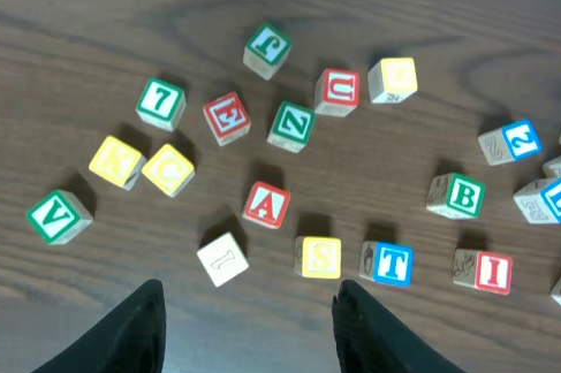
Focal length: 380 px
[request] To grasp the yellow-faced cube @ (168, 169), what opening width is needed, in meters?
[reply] 0.034 m.
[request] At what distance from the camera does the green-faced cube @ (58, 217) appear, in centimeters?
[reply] 27.6 cm.
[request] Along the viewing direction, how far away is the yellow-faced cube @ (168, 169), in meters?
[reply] 0.289 m.
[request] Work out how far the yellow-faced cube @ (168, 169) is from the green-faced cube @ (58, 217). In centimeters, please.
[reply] 8.8 cm.
